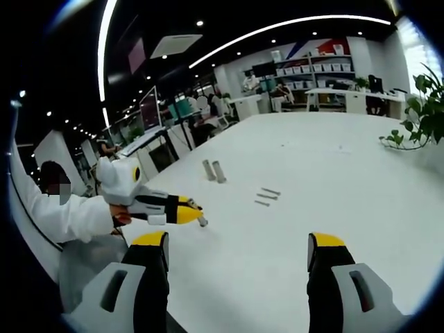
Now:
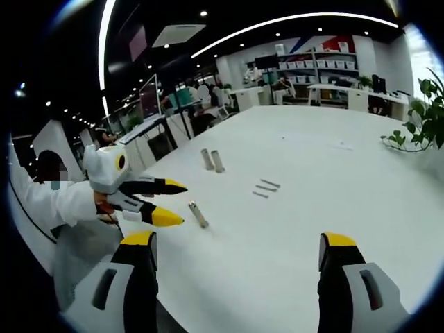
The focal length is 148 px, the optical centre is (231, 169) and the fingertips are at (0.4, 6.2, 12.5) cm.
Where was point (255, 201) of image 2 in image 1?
[256, 210]
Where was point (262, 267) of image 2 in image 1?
[264, 273]
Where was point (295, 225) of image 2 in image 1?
[295, 230]
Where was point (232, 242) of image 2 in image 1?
[236, 250]
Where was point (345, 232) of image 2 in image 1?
[335, 233]
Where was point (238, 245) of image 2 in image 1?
[242, 252]
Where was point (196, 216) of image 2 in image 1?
[201, 225]
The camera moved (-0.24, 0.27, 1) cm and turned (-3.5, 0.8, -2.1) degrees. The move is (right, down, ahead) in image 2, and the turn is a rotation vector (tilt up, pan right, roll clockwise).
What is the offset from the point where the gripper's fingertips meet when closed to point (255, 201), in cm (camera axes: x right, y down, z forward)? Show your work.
Same point in image 1: (256, 210)
Lens distortion: small
With the camera's turn undone = (256, 210) rotated by (3.5, -0.8, 2.1) degrees = (252, 201)
Shift in x = 252 - 255 = -3 px, too small to triangulate
Depth by eye: about 30.0 cm
Right of the camera = (x - centre x) * depth / focal length = (255 - 231) * 30.0 / 148 = 4.9 cm
Down from the camera = (y - centre y) * depth / focal length = (201 - 169) * 30.0 / 148 = 6.5 cm
Offset = (right, down, depth) - fingertips = (4.9, 6.5, 30.0) - (0.4, 6.2, 12.5) = (4.5, 0.3, 17.5) cm
Between the fingers? no
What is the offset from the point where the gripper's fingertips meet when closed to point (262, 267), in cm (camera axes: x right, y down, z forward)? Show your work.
Same point in image 1: (264, 273)
Lens distortion: too large to triangulate
Depth by eye: about 18.1 cm
Right of the camera: about 4.6 cm
Down from the camera: about 14.5 cm
Offset = (right, down, depth) - fingertips = (4.6, 14.5, 18.1) - (0.4, 6.2, 12.5) = (4.2, 8.3, 5.6) cm
Between the fingers? no
